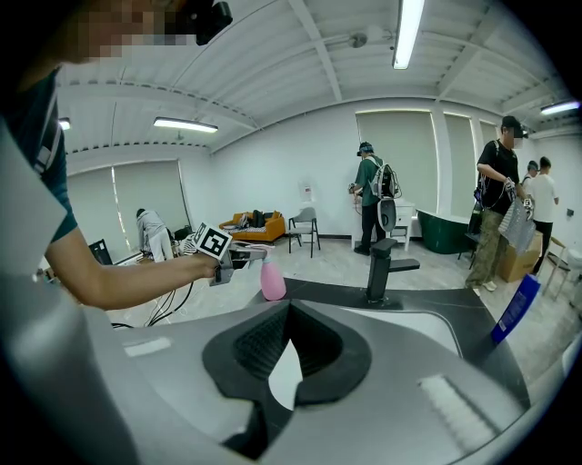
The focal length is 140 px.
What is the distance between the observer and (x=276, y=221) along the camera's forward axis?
3.10m

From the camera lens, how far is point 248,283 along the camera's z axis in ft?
5.91

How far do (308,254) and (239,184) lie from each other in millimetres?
2659

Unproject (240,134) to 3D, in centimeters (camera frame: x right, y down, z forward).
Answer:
(-126.2, -242.7, 290.2)

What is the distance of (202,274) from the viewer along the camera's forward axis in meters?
0.30

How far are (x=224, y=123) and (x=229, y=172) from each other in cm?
133.8

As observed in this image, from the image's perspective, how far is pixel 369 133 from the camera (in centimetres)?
208.2

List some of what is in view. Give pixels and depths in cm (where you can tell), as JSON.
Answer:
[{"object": "sink", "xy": [420, 327]}, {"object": "bottle", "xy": [271, 280], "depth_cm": 42.7}]

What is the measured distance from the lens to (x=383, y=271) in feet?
1.07

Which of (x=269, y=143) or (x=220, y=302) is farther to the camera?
(x=269, y=143)

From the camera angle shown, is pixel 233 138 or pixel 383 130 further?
pixel 233 138

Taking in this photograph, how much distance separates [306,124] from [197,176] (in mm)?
3246

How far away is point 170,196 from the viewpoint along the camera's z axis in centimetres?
292.9

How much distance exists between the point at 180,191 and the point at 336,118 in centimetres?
424.0

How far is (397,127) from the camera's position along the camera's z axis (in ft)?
5.97

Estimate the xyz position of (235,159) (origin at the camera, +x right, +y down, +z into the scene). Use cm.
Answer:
(-152.8, -198.2, 334.7)

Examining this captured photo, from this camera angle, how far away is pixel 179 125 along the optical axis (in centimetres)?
152.0

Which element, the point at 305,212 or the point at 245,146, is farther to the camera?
the point at 245,146
